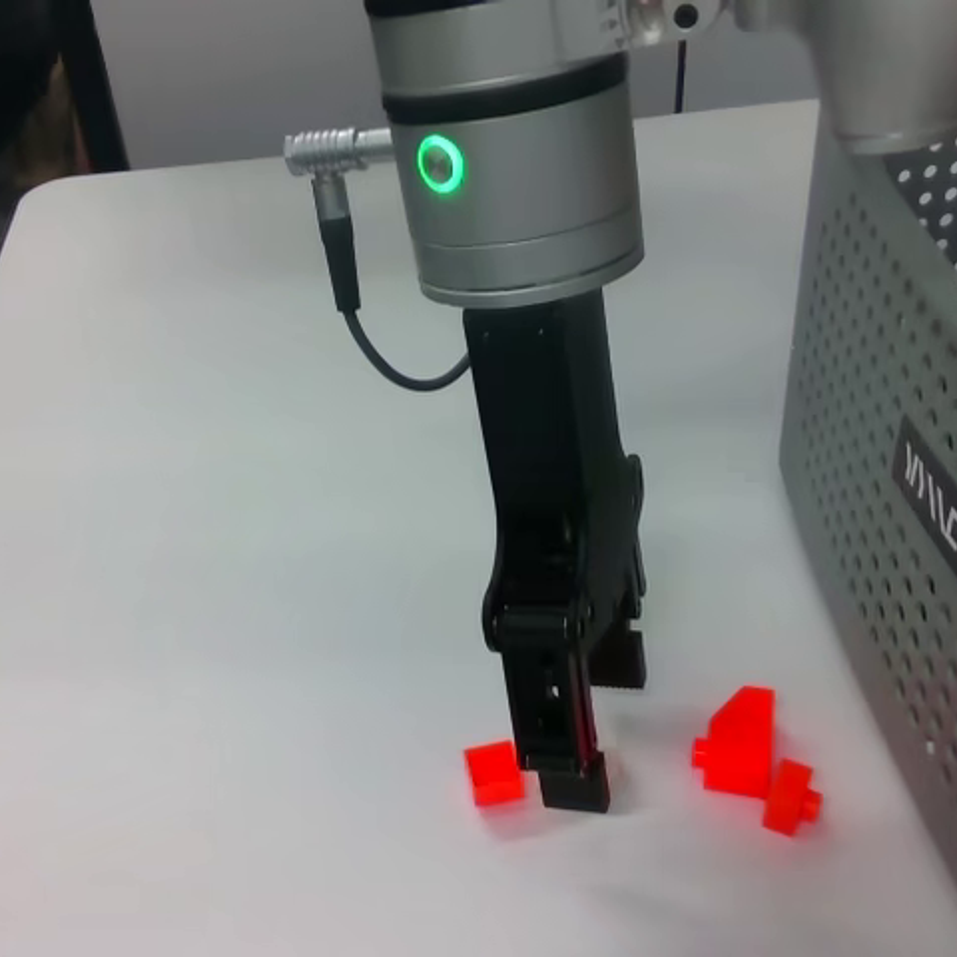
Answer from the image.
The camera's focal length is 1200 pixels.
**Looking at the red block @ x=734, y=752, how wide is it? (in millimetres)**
21 millimetres

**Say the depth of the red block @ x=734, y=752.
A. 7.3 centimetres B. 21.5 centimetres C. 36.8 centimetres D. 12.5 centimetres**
C. 36.8 centimetres

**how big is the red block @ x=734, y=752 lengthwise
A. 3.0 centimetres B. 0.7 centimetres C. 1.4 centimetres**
A. 3.0 centimetres

